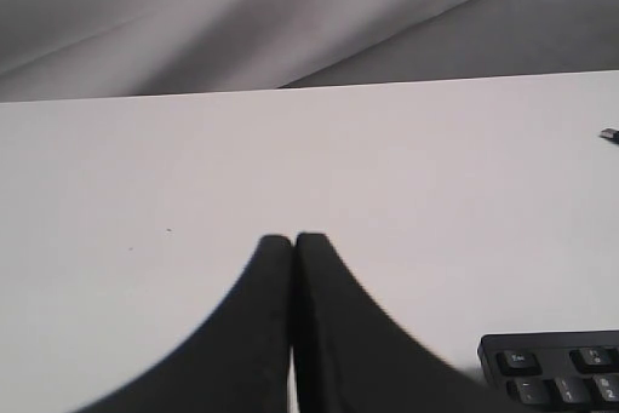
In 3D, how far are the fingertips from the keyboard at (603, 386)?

~22.7cm.

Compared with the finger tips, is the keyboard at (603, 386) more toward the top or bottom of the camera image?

Bottom.

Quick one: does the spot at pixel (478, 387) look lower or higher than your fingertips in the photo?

Lower.

